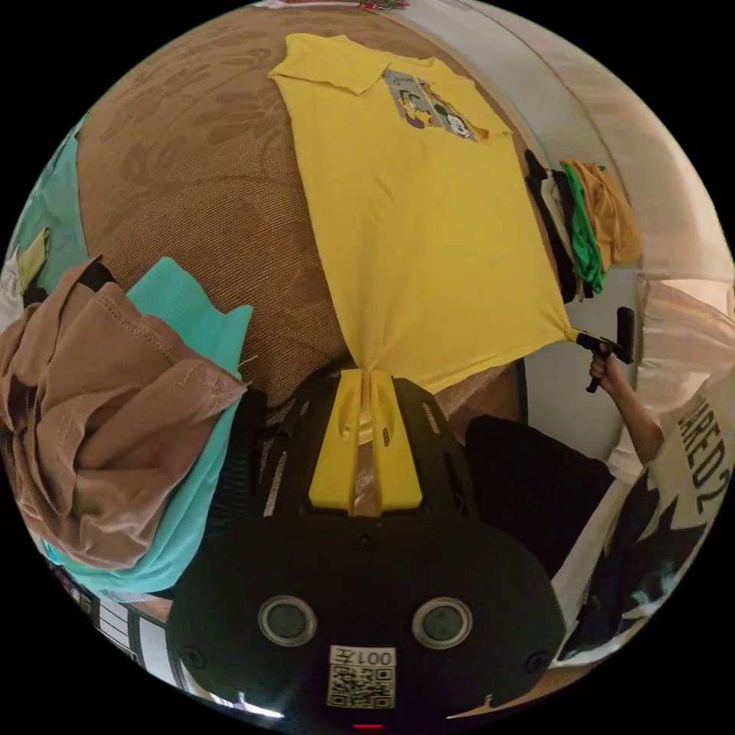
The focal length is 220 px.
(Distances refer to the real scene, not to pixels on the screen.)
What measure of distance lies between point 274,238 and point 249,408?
0.490 feet

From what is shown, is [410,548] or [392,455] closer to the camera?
[410,548]

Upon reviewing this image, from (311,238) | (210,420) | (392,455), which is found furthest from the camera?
(311,238)

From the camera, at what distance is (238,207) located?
135mm

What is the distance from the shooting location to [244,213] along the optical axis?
0.456 feet

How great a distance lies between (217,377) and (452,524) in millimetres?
147

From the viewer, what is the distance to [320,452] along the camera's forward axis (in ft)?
0.251

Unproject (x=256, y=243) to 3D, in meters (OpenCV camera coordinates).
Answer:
(-0.099, -0.113, 0.151)

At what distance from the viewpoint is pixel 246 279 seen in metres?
0.156

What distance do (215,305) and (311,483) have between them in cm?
17.0

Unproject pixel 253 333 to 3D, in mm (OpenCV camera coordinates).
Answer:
(-101, -36, 169)

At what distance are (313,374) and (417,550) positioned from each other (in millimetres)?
177

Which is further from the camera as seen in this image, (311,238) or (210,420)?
(311,238)

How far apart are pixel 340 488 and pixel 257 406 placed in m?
0.139

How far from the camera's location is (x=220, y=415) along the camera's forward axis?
12.3cm

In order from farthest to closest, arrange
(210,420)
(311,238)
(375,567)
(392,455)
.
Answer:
(311,238) → (210,420) → (392,455) → (375,567)

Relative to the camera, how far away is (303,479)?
67mm

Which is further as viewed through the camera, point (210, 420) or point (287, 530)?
point (210, 420)

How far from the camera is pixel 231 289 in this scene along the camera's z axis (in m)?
0.152

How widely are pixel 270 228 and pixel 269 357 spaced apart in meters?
0.117

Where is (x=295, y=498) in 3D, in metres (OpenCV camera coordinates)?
(-0.024, 0.040, 0.061)

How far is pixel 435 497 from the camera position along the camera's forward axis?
6.3 centimetres

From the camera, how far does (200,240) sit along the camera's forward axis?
0.128 meters
